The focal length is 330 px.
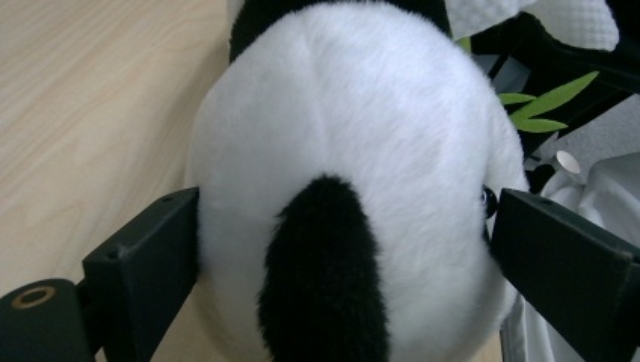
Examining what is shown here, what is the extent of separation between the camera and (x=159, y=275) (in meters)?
0.070

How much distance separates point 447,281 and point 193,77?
0.666ft

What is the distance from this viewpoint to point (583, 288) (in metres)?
0.065

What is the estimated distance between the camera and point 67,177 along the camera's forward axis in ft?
0.541

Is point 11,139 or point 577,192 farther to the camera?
point 577,192

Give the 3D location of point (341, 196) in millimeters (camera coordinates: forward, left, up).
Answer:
(87, -6, -4)

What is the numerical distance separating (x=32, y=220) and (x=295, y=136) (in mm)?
143

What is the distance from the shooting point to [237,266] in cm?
8.2

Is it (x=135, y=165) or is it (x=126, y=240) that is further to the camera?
(x=135, y=165)

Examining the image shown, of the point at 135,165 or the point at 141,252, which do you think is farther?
the point at 135,165

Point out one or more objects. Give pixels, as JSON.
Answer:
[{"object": "green leaf", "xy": [551, 97]}]

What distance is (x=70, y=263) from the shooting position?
0.146 meters

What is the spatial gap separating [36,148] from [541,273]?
22.2cm

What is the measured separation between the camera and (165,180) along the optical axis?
17.9 centimetres

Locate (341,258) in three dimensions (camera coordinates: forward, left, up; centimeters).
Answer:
(8.3, -0.6, -2.0)

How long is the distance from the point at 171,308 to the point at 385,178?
61 millimetres

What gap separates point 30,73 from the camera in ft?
0.621

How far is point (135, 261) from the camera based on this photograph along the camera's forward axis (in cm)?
6.0
